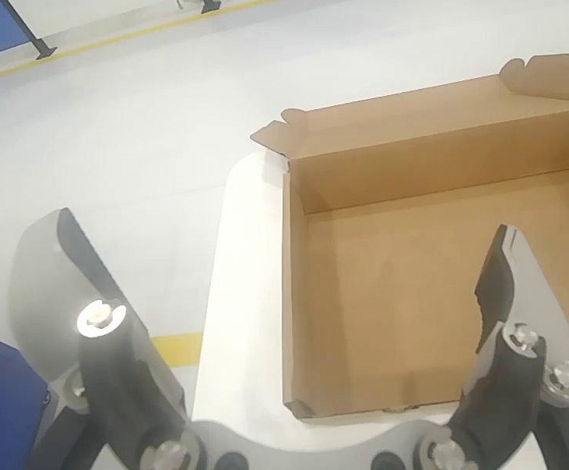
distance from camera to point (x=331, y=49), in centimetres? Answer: 206.0 centimetres.
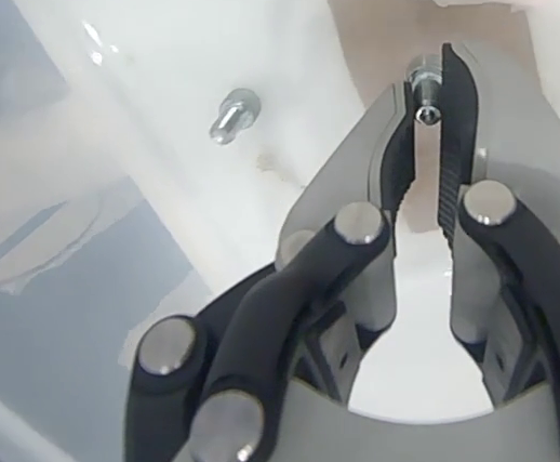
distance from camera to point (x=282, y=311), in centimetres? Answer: 8.2 centimetres.
